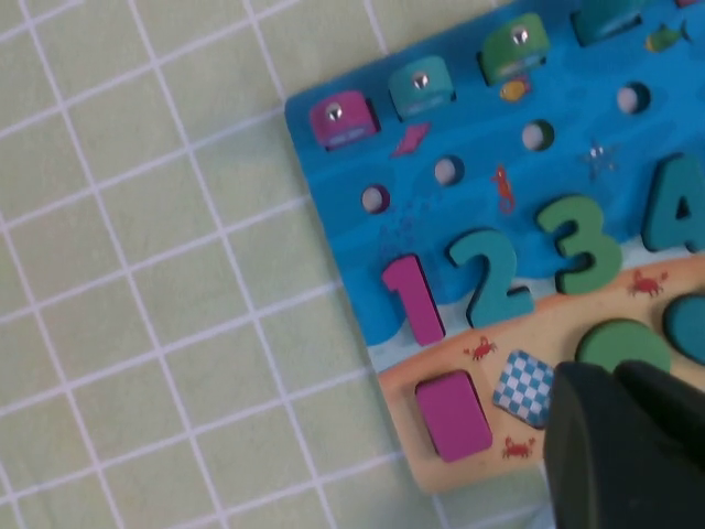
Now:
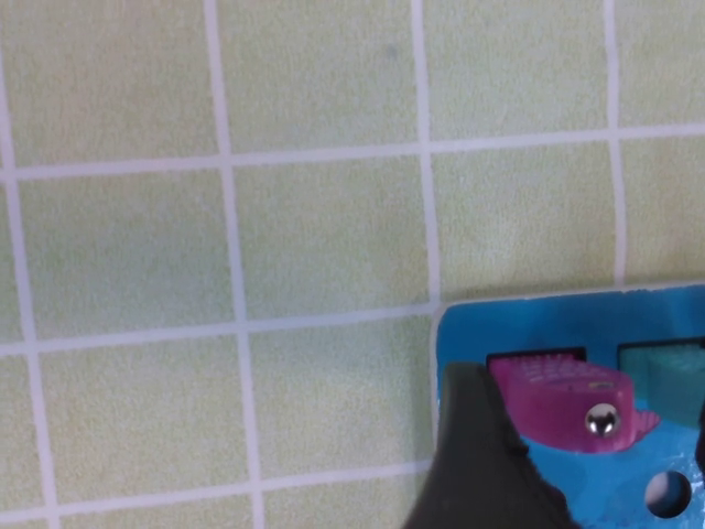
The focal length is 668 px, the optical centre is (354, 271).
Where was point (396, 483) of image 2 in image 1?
[298, 213]
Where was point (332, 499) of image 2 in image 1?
[266, 232]
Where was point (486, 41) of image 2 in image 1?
out of view
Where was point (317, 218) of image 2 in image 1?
[212, 80]
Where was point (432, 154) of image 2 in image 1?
[262, 23]
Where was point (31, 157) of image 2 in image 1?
[69, 96]
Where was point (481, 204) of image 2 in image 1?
[297, 41]
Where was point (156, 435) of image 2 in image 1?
[167, 221]
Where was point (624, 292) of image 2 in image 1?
[386, 61]
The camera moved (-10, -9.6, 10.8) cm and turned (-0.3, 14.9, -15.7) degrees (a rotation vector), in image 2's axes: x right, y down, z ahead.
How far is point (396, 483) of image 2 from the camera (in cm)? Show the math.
In image 1: (298, 213)
Lens distortion: small
Without the rotation = (298, 213) rotated by (0.3, -14.9, 15.7) degrees = (137, 168)
Disparity in y = 168 - 483 = -315 px
Pixels from centre = 168 - 271 = -103 px
Depth = (focal length × move down - pixels from centre × move ahead) / disparity = (668 × (-9.6) - (-103) × 10.8) / (-315) = (-6412.8 - (-1112.4)) / (-315) = -5300.4 / (-315) = 16.8 cm
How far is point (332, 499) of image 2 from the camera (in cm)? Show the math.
In image 1: (266, 232)
Lens distortion: small
Without the rotation = (266, 232) rotated by (0.3, -14.9, 15.7) degrees = (97, 177)
Disparity in y = 177 - 499 = -322 px
Pixels from centre = 177 - 271 = -94 px
Depth = (focal length × move down - pixels from centre × move ahead) / disparity = (668 × (-9.6) - (-94) × 10.8) / (-322) = (-6412.8 - (-1015.2)) / (-322) = -5397.6 / (-322) = 16.8 cm
